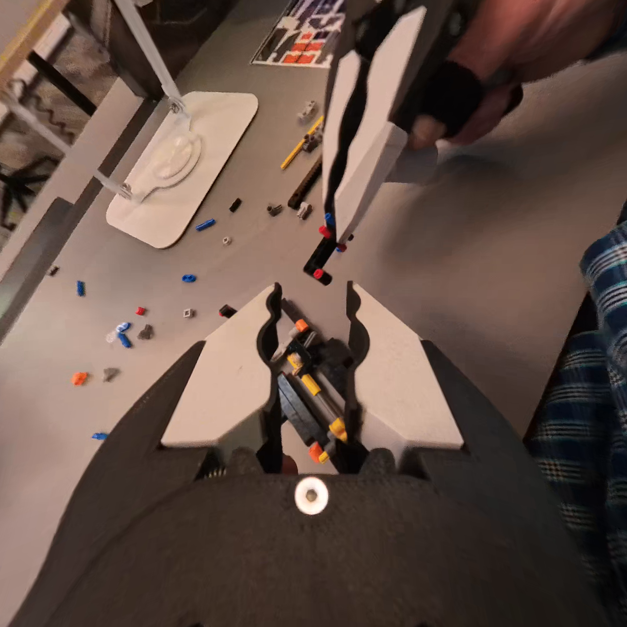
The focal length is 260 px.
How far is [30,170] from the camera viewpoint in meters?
1.990

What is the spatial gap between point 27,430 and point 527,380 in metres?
0.492

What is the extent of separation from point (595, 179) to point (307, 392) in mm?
245

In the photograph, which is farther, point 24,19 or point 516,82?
point 24,19

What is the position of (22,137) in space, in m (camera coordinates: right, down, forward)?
(-2.950, -1.783, 2.663)

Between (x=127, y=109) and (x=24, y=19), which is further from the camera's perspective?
(x=127, y=109)

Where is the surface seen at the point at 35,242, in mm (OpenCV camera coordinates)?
(-455, -117, 430)

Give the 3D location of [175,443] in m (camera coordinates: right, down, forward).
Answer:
(-0.032, 0.031, 0.062)

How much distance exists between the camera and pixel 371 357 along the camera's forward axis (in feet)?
0.281

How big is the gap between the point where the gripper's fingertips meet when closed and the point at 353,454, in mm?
109

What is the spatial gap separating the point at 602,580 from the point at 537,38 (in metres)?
0.255

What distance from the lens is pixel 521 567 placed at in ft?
0.134

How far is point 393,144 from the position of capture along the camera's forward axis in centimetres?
12.8

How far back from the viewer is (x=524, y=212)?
184mm

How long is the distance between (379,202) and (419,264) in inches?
2.71

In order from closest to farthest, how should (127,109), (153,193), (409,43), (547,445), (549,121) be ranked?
(409,43), (547,445), (549,121), (153,193), (127,109)

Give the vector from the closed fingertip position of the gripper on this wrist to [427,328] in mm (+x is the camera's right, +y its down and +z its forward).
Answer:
(80, 26, 34)

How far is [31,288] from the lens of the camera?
1.287 ft

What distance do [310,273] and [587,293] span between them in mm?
172

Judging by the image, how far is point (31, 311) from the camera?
1.227 feet

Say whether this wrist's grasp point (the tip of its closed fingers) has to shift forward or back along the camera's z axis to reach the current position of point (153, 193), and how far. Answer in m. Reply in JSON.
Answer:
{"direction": "forward", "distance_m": 0.193}

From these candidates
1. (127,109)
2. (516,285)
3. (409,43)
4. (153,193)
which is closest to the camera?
(409,43)

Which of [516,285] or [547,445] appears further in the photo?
[516,285]

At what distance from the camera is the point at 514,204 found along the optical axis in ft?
0.617

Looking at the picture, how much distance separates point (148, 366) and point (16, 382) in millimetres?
229

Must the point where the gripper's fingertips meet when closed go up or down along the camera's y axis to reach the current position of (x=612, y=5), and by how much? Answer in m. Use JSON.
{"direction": "up", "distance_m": 0.130}

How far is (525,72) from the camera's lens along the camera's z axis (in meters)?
0.151
